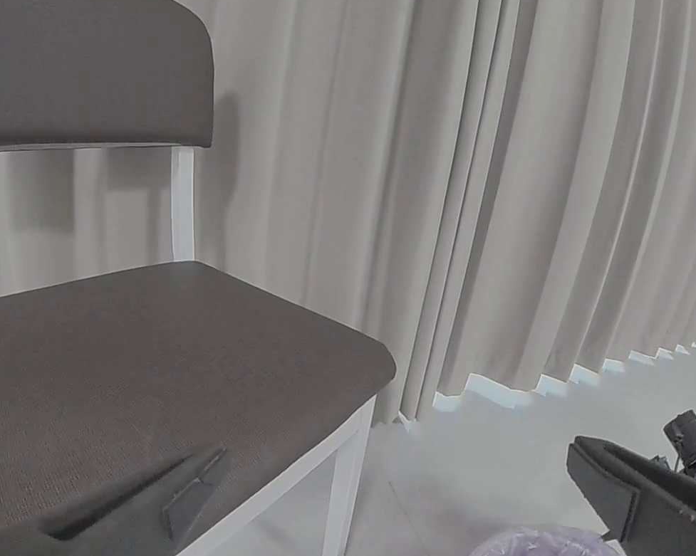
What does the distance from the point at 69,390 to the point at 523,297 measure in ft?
3.248

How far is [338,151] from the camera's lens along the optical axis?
2.196 feet

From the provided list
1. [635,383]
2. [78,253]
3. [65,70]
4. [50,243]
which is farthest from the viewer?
[635,383]

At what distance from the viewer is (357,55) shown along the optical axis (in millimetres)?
602

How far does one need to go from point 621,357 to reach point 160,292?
158.1 cm

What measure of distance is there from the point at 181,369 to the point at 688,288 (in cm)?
189.4

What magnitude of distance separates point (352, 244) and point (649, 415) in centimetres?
115.3

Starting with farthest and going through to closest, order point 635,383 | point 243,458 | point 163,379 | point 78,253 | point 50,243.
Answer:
point 635,383 > point 78,253 > point 50,243 > point 163,379 > point 243,458

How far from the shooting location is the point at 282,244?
680 millimetres

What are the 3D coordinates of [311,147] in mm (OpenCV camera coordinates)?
(-70, -241, 664)

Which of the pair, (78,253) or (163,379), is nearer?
(163,379)

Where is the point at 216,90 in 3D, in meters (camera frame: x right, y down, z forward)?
(-0.239, -0.330, 0.597)

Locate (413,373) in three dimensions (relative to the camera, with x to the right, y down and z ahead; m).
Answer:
(0.148, 0.219, 0.822)

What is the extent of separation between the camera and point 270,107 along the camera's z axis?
1.806ft

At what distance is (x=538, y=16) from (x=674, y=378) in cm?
149.3

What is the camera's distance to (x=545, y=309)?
3.009 feet

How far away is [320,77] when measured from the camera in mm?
616

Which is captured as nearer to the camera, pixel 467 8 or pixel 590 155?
pixel 467 8

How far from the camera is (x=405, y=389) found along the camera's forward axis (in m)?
0.842

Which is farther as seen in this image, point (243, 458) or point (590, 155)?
point (590, 155)

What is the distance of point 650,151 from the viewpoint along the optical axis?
892 millimetres

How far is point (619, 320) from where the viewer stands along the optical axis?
1.067 m

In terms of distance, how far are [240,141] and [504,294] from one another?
745mm
